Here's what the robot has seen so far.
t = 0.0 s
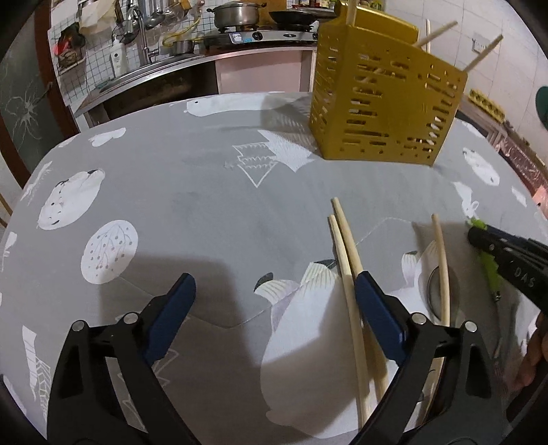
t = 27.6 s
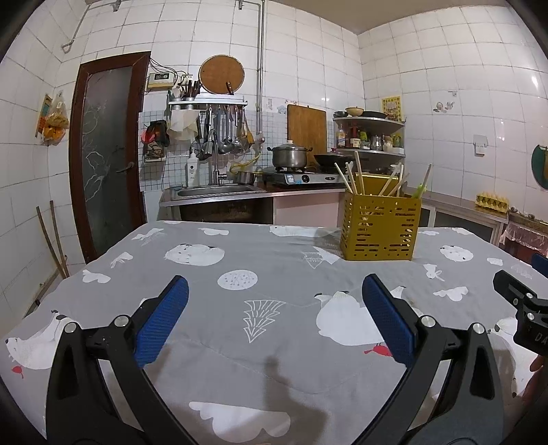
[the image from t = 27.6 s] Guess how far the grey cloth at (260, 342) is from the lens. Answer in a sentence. It's about 7.7 inches away.
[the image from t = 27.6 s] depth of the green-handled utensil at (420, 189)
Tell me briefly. Approximately 13.3 inches.
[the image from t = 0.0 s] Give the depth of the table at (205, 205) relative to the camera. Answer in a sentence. That's 6.1 inches.
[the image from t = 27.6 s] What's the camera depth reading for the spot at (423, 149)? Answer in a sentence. I'd estimate 61.5 inches.
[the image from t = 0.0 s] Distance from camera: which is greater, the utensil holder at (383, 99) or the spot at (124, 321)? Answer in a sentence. The utensil holder at (383, 99) is deeper.
